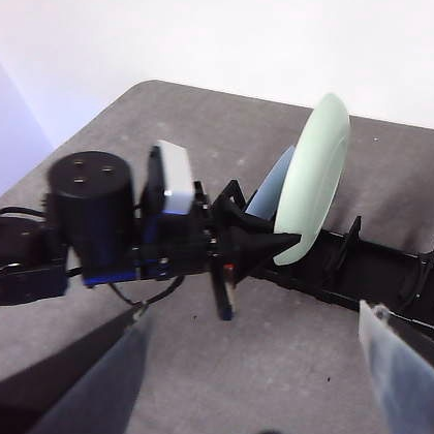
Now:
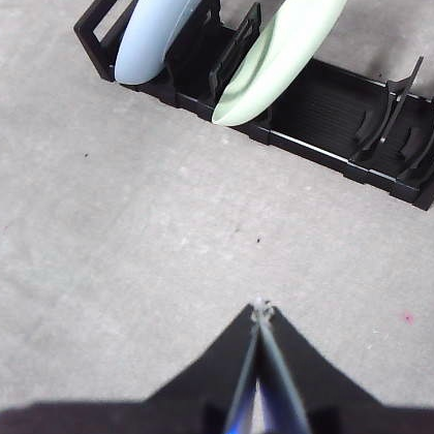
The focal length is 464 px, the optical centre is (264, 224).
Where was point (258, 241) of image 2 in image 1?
[329, 379]
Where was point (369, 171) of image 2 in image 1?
[412, 320]
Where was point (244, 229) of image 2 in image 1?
[317, 370]
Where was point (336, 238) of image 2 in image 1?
hidden
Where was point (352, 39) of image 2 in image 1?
[389, 225]
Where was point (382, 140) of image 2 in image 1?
[417, 296]
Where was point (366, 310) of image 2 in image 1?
out of view
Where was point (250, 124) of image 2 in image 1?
[316, 288]
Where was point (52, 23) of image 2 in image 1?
hidden
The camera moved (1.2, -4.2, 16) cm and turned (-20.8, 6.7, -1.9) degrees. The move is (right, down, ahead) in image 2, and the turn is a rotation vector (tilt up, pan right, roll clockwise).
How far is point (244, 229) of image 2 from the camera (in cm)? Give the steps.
In image 1: (317, 370)
Lens distortion: small
Corrected for the turn = (317, 370) rotated by (20.8, -6.7, 1.9) degrees = (259, 197)
Parallax in y = 197 - 229 = -32 px
Pixels from centre = 197 - 224 = -27 px
Depth = (focal length × move down - pixels from centre × move ahead) / parallax = (464 × (-4.2) - (-27) × 16) / (-32) = (-1948.8 - (-432)) / (-32) = -1516.8 / (-32) = 47.4 cm
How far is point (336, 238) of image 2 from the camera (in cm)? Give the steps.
In image 1: hidden, so can't triangulate
Depth by eye ≈ 46.5 cm
